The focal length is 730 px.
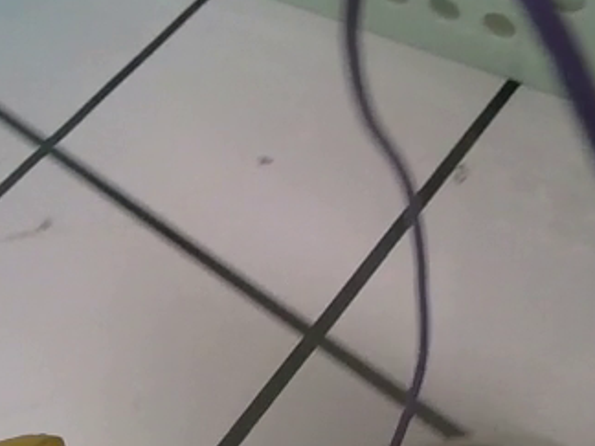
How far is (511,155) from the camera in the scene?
18.5 centimetres

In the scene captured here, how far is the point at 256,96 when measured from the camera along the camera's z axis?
20.8cm

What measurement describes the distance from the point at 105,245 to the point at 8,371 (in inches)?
1.52

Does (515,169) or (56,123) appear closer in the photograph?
(515,169)

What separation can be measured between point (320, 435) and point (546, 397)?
0.05m

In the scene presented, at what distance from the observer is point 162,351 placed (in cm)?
17.4

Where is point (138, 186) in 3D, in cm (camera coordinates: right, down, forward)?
(-4.3, -1.0, 19.9)

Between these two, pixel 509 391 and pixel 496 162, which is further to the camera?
pixel 496 162

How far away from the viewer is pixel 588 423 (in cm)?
15.1

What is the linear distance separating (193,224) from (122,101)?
0.05m

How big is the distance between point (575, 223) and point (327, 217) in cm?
6.1

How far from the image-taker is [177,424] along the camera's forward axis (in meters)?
0.17

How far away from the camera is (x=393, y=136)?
194mm

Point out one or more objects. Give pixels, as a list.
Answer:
- purple cable (401, 178)

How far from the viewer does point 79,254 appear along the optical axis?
0.19m

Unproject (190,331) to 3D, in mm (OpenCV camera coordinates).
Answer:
(-26, 26, 175)

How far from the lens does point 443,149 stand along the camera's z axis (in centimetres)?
18.9
